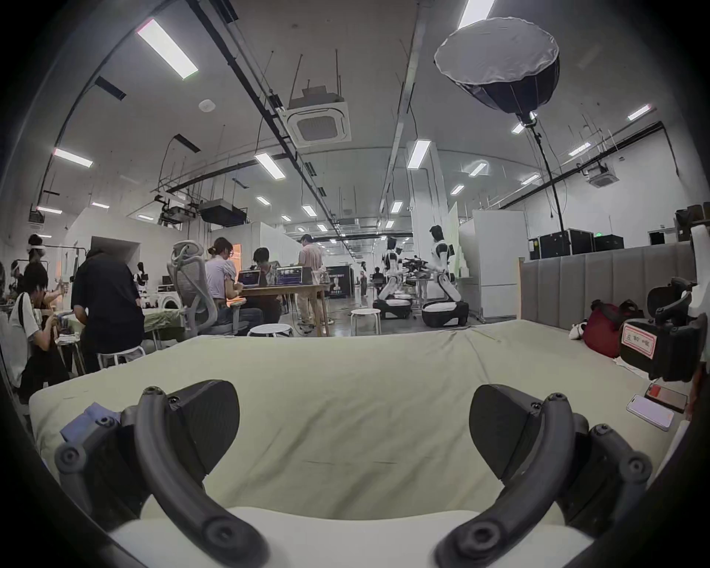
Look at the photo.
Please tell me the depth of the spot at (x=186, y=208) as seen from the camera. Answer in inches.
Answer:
207.9 in
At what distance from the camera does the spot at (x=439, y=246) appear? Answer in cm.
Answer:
289.5 cm
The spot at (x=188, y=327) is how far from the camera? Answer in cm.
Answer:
132.0 cm
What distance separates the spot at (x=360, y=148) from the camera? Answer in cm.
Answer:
567.3 cm
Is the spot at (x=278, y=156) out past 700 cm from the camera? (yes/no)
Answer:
no
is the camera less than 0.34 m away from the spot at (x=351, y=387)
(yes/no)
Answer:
no
